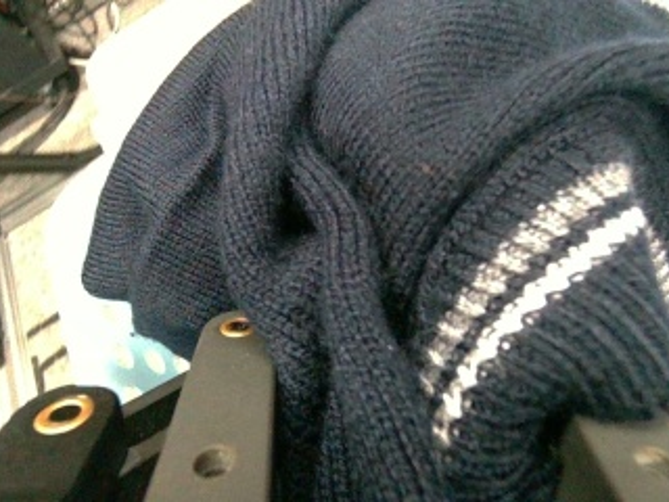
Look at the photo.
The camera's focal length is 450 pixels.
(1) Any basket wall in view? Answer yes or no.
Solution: No.
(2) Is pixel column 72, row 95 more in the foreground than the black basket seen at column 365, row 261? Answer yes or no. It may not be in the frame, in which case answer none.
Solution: none
